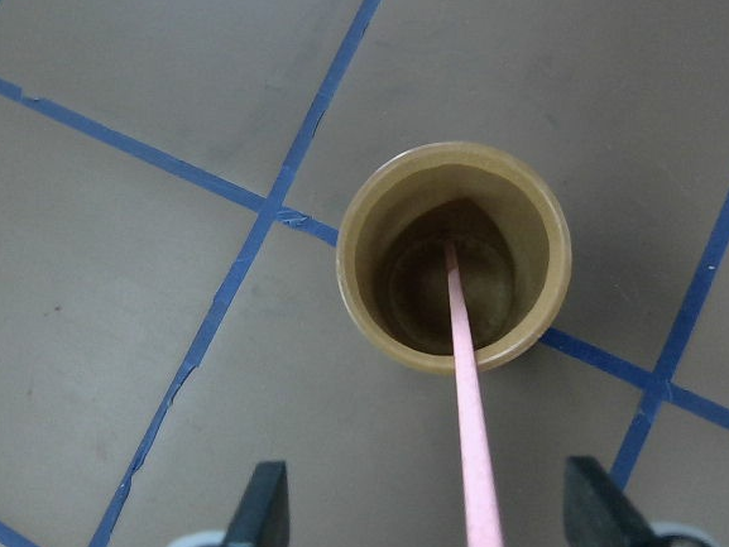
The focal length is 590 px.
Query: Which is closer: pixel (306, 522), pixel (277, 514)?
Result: pixel (277, 514)
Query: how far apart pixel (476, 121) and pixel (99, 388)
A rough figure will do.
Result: approx. 27 centimeters
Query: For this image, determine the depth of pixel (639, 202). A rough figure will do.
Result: approx. 32 centimeters
